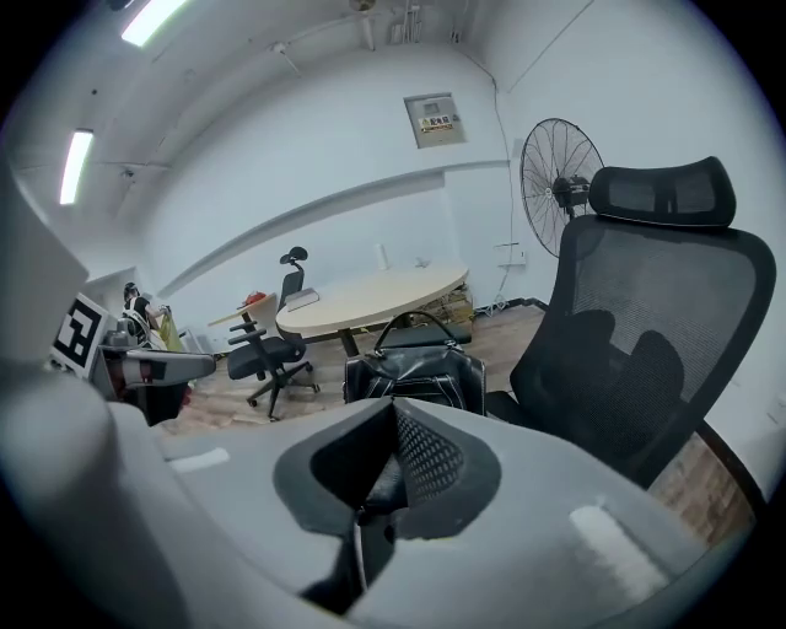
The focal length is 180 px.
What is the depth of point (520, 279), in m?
1.607
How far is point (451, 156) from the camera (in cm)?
123.4
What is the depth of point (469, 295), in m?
1.619
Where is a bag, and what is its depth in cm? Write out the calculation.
Pixel: (440, 374)
Edges: (365, 355), (485, 366)
Apparent span = sqrt((485 - 365)**2 + (366 - 355)**2) = 121 px
True span ~ 19.1 cm
Distance from the camera = focal length * true span / apparent span = 180 * 19.1 / 121 = 28.4 cm
